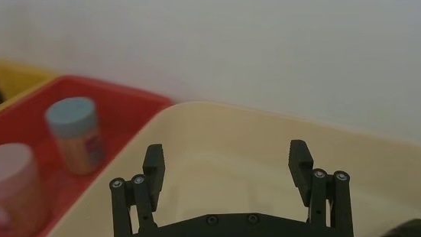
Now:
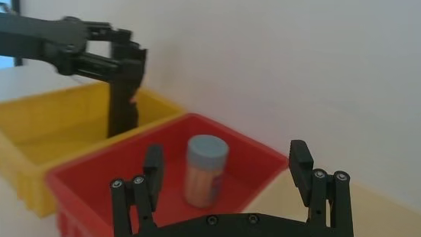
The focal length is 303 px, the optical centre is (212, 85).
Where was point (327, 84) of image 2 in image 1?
[183, 9]
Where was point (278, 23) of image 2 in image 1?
out of view
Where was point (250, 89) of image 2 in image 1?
[113, 34]
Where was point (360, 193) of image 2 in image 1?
[240, 113]
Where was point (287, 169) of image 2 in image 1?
[163, 110]
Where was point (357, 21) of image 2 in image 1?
out of view
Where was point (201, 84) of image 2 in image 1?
[62, 41]
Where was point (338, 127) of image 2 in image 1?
[206, 53]
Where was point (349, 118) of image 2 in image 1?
[214, 40]
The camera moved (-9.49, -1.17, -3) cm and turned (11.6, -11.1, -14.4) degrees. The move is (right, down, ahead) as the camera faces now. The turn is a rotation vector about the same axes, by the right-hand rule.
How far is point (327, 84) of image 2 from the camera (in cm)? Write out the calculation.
In image 1: (183, 9)
Lens distortion: small
With the camera's turn undone = (183, 9) rotated by (-11.6, 11.1, 14.4) degrees = (253, 74)
Parallax in x = 253 - 327 = -74 px
Pixels from centre = 253 - 212 = 41 px
Depth = (focal length × move right - pixels from centre × move ahead) / parallax = (303 × (-9.49) - 41 × (-3)) / (-74) = (-2875.47 - (-123)) / (-74) = -2752.47 / (-74) = 37.2 cm
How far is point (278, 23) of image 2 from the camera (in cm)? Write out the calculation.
In image 1: out of view, so can't triangulate
Estimated depth ≈ 39.5 cm
